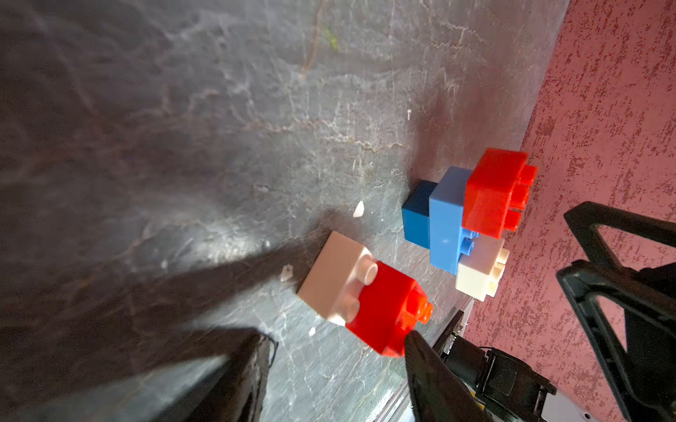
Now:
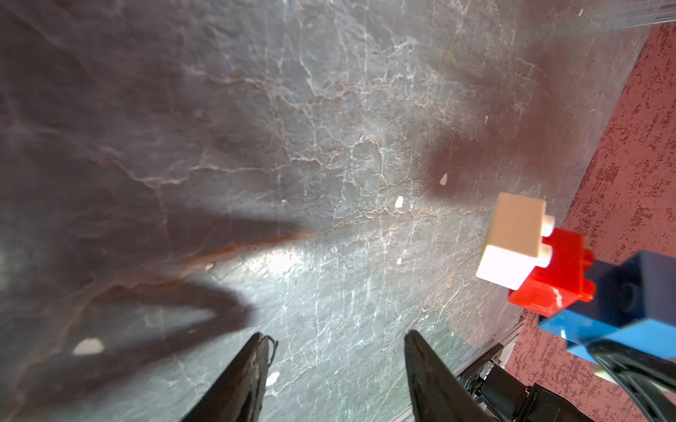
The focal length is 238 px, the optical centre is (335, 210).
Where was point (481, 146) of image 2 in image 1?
[407, 148]
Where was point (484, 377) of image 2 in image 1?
[447, 351]
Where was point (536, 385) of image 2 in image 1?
[493, 349]
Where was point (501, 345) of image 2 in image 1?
[461, 312]
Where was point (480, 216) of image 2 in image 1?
hidden
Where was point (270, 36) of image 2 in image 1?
out of view
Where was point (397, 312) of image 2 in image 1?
[327, 376]
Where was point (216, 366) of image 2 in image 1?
out of view
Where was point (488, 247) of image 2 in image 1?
moved
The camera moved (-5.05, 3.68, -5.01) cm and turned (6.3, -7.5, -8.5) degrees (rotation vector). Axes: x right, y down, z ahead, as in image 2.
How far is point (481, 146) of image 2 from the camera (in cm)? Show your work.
In image 1: (407, 148)
Lens distortion: small
With the camera's turn undone = (407, 148) rotated by (-6.3, 7.5, 8.5) degrees = (448, 187)
Disparity in y = 187 − 146 = 41 px
Pixels from centre = 187 − 210 = -23 px
Depth = (focal length × move down − pixels from centre × move ahead) ÷ disparity = (238 × 3.68 − (-23) × (-5.01)) ÷ 41 = (875.84 − 115.23) ÷ 41 = 760.61 ÷ 41 = 18.6 cm
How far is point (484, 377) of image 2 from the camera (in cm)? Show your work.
In image 1: (447, 351)
Lens distortion: small, but non-square pixels can throw off triangulation
Estimated depth ≈ 43.2 cm
